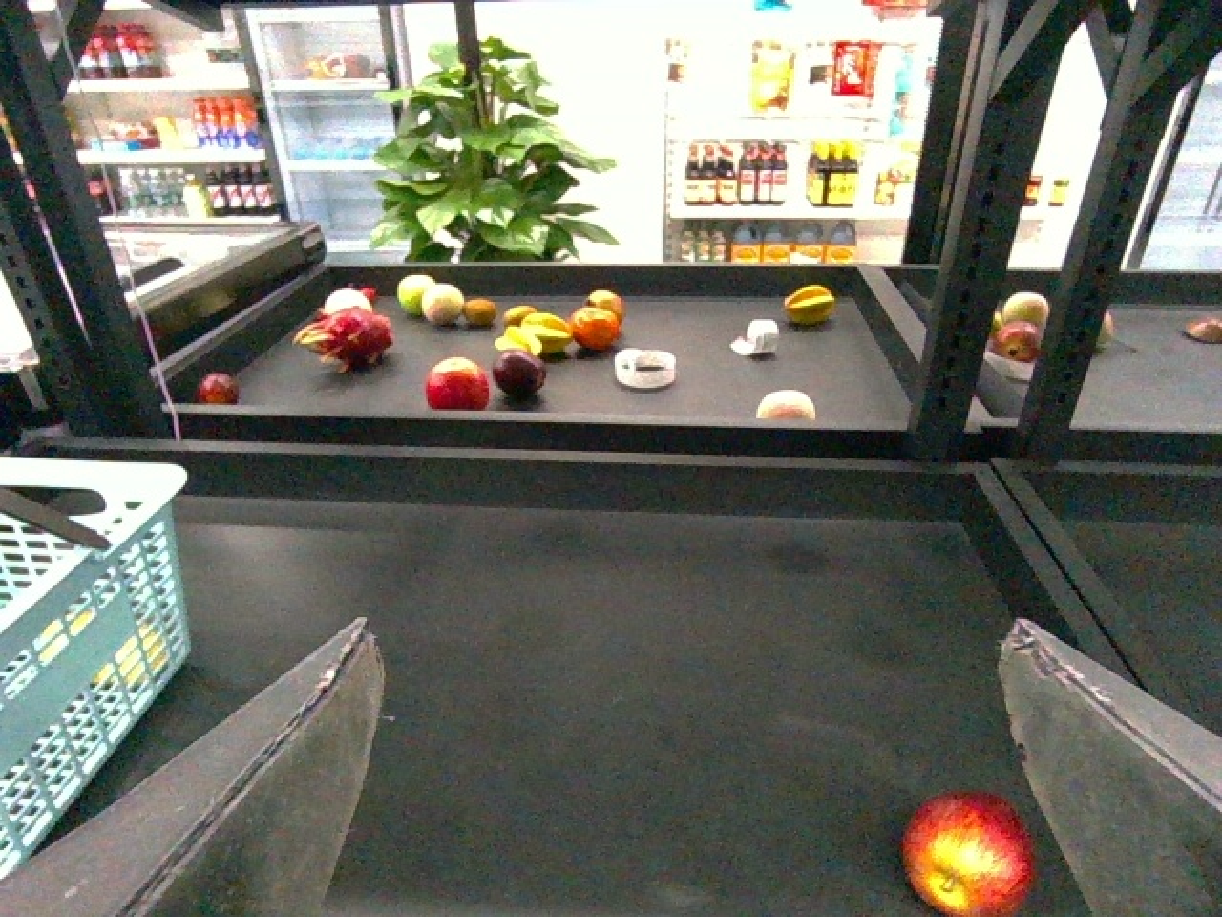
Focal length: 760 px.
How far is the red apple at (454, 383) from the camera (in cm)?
109.6
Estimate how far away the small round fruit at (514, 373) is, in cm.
116.9
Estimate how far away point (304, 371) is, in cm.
127.7
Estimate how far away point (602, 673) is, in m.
0.69
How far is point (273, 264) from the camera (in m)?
1.45
